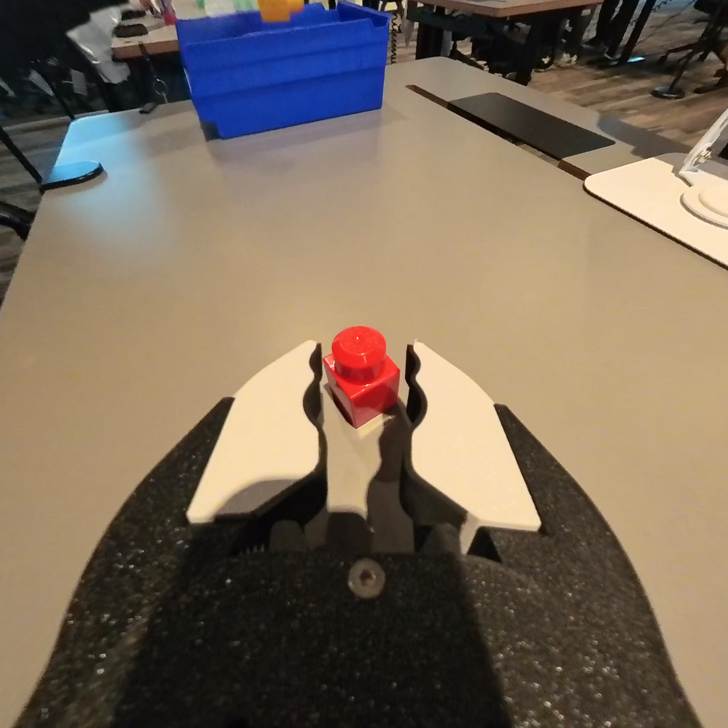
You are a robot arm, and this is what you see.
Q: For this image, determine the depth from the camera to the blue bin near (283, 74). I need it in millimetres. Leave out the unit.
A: 426
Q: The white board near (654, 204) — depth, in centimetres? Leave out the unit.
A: 30.3
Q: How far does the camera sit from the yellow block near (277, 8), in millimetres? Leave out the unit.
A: 412
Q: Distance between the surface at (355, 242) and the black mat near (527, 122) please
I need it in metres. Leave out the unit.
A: 0.375
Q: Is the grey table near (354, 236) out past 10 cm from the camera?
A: Yes
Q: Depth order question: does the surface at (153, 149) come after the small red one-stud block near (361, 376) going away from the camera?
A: Yes
